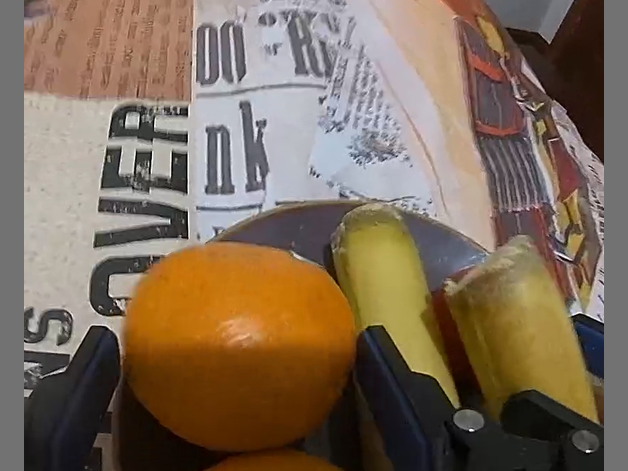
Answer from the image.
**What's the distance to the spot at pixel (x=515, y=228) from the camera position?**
Its depth is about 23.4 cm.

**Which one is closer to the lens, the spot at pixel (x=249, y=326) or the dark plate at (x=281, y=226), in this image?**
It looks like the spot at pixel (x=249, y=326) is nearer.

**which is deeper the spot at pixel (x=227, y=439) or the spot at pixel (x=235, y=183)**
The spot at pixel (x=235, y=183), it's more distant.

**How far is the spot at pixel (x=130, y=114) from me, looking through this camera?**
Somewhere near 20.4 cm.

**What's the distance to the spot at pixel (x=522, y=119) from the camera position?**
Maybe 28.6 cm.

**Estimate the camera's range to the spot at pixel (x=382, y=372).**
About 9.8 cm from the camera.

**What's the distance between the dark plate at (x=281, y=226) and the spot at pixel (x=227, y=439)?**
They're about 9.9 cm apart.

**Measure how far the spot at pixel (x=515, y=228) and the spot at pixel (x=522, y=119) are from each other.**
Approximately 10.3 cm.

